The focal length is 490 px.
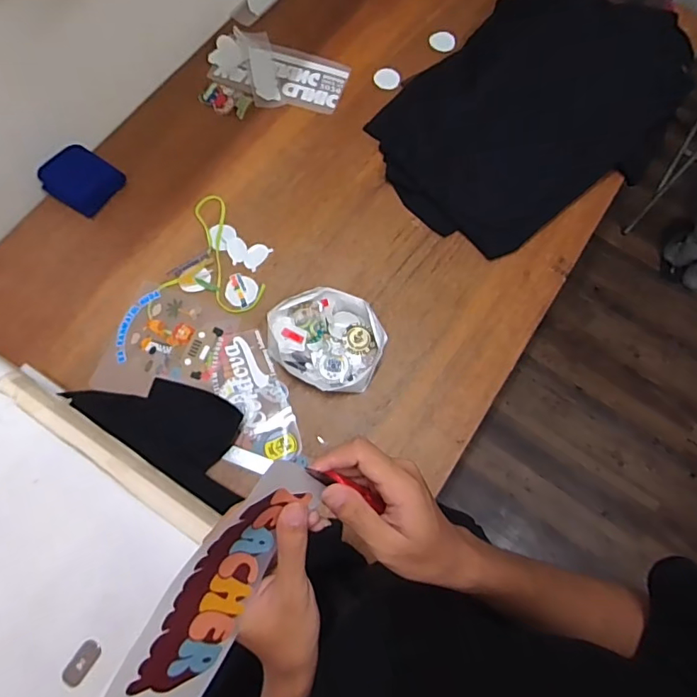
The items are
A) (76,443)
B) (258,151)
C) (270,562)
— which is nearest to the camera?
(270,562)

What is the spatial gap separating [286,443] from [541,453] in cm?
111.5

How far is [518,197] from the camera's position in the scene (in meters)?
0.890

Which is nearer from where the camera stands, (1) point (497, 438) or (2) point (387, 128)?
(2) point (387, 128)

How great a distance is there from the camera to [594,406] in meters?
1.677

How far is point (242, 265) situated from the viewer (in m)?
0.911

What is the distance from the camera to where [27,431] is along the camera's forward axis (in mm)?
634

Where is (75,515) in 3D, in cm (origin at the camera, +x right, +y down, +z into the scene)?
(-33.8, 20.6, 61.0)

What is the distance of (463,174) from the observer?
2.917 feet

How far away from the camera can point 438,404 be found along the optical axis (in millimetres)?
844

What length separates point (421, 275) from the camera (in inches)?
36.07

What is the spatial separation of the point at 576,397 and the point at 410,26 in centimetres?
123.4

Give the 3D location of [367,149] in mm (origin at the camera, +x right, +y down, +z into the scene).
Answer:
(38, -405, 1000)

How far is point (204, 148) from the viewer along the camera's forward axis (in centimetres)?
99.3

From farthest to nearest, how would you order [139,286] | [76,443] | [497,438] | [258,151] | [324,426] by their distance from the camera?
[497,438], [258,151], [139,286], [324,426], [76,443]

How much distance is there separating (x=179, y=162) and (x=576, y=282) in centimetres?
141.6

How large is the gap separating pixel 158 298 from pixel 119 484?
1.225 feet

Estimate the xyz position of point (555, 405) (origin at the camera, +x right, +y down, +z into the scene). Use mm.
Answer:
(701, 193, 1668)

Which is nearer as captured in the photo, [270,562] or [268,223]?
[270,562]

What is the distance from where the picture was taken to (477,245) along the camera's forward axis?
926 millimetres

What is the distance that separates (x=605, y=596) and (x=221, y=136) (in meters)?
0.992

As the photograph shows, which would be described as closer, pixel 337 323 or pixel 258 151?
pixel 337 323

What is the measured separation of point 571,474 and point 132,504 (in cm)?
141.6
